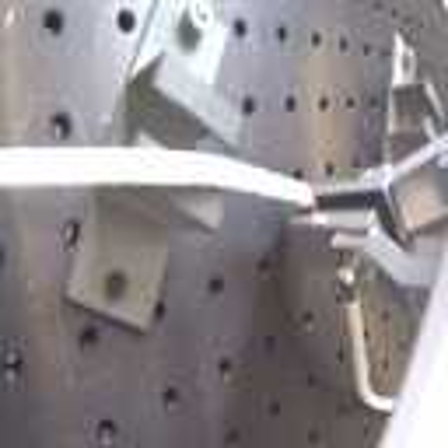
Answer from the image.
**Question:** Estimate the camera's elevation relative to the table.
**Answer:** approx. 10.8 cm

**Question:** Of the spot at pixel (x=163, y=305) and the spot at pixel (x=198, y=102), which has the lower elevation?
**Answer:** the spot at pixel (x=163, y=305)

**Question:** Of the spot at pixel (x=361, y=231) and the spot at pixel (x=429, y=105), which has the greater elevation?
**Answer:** the spot at pixel (x=361, y=231)

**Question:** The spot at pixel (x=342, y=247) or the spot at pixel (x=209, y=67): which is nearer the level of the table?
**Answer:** the spot at pixel (x=209, y=67)

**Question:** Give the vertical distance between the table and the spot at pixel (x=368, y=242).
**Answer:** approx. 5.3 cm

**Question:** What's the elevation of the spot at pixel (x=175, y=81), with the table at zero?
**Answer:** approx. 2.8 cm

